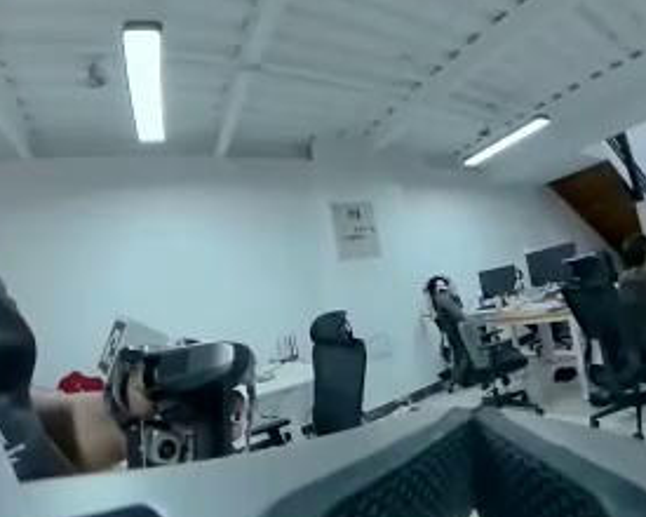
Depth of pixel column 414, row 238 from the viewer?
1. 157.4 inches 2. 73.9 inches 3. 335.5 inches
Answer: 1.
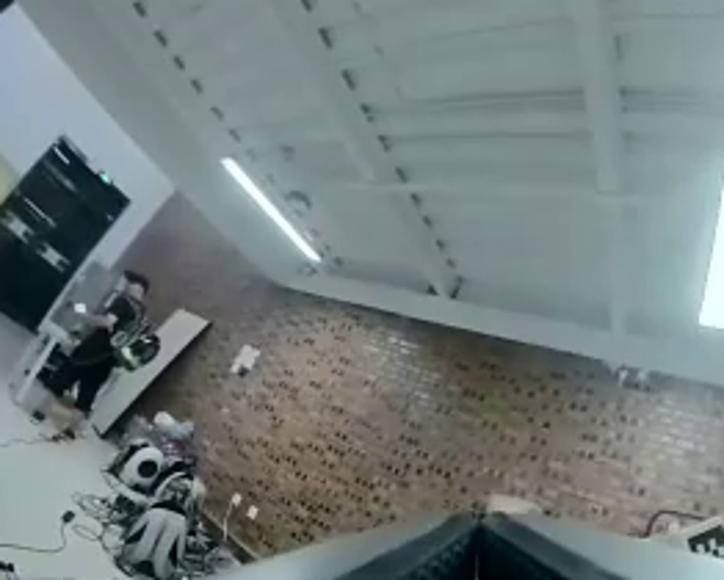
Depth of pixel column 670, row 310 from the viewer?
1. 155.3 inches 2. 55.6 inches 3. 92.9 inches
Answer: 3.
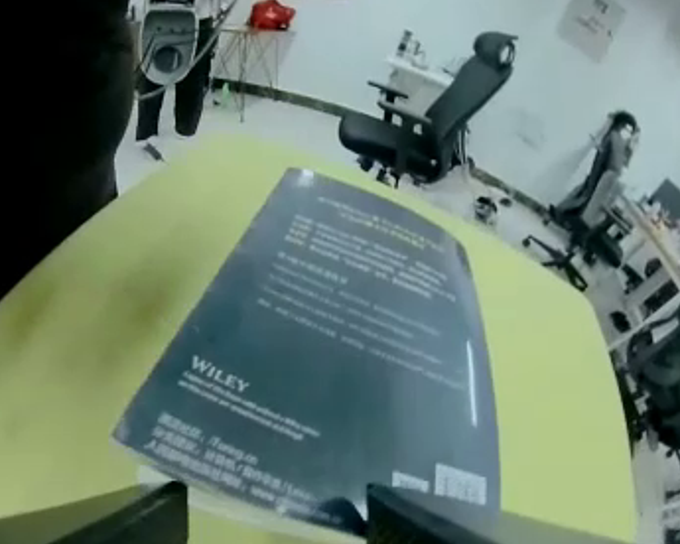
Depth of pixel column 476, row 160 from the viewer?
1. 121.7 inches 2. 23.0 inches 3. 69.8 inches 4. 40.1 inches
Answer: 1.
